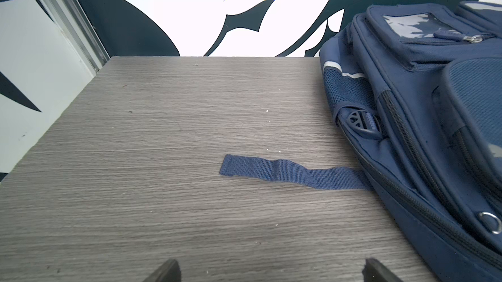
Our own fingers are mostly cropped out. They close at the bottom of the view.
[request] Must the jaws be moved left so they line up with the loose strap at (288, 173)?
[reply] no
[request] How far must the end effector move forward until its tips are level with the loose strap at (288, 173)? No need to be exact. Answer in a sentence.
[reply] The axial distance from the jaws to the loose strap at (288, 173) is 0.11 m.
